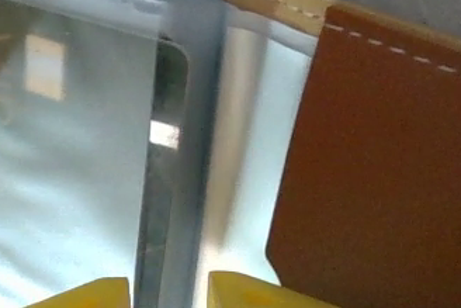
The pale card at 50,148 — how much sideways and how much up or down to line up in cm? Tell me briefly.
The move is 2.2 cm left and 1.8 cm up.
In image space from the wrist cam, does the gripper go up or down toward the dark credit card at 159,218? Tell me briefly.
Move the hand up.
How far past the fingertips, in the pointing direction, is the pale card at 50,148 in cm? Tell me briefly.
Close to 2.0 cm.
